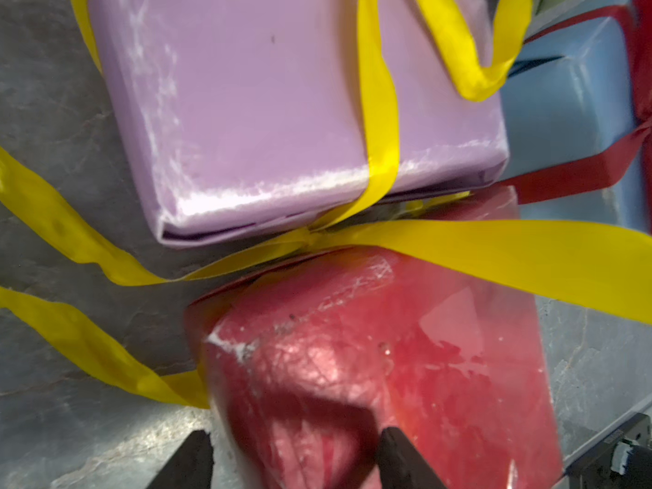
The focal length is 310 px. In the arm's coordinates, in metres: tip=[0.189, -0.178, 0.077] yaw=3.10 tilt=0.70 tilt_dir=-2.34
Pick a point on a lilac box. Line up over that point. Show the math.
Lilac box: at (231, 76)
Where the gripper would land: (288, 447)
Offset right in the picture ≈ -0.025 m
Offset up in the picture ≈ 0.092 m
Picture right, in the arm's axes = (cos(yaw), sin(yaw)) = (cos(3.10), sin(3.10)) = (-0.999, 0.042)
Picture up, in the arm's axes = (-sin(yaw), cos(yaw)) = (-0.042, -0.999)
Move = offset right · picture right + offset up · picture up = -0.025 · (-0.999, 0.042) + 0.092 · (-0.042, -0.999) = (0.021, -0.093) m
Target = tip + move = (0.189, -0.178) + (0.021, -0.093) = (0.210, -0.271) m
Length of the move = √(0.021² + (-0.093)²) = 0.095 m
Lined up to begin with (within 0.02 m)? 0.095 ≥ 0.02, so no
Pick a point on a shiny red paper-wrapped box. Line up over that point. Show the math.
Shiny red paper-wrapped box: at (357, 341)
Where the gripper would land: (288, 447)
Offset right in the picture ≈ 0.013 m
Offset up in the picture ≈ 0.032 m
Picture right, in the arm's axes = (cos(yaw), sin(yaw)) = (cos(3.10), sin(3.10)) = (-0.999, 0.042)
Picture up, in the arm's axes = (-sin(yaw), cos(yaw)) = (-0.042, -0.999)
Move = offset right · picture right + offset up · picture up = 0.013 · (-0.999, 0.042) + 0.032 · (-0.042, -0.999) = (-0.014, -0.031) m
Target = tip + move = (0.189, -0.178) + (-0.014, -0.031) = (0.175, -0.209) m
Length of the move = √((-0.014)² + (-0.031)²) = 0.034 m
Lined up to begin with (within 0.02 m)? 0.034 ≥ 0.02, so no
